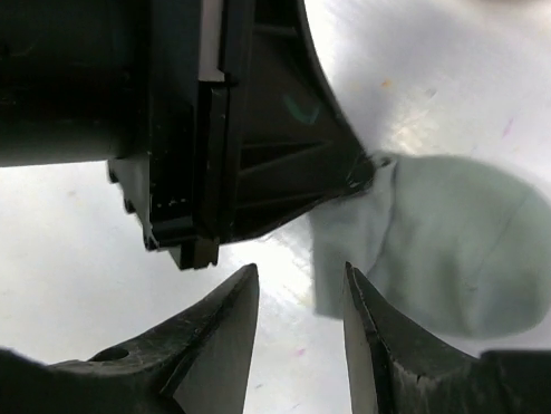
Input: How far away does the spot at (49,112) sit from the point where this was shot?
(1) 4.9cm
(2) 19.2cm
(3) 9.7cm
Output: (3) 9.7cm
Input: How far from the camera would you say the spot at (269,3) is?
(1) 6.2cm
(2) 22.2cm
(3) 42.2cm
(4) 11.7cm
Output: (4) 11.7cm
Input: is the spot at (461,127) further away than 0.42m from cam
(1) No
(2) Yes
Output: (1) No
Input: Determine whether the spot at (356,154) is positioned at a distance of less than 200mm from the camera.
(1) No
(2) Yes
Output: (2) Yes
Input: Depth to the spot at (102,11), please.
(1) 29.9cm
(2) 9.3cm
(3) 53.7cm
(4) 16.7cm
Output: (2) 9.3cm
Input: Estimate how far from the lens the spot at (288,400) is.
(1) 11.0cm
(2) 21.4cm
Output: (2) 21.4cm
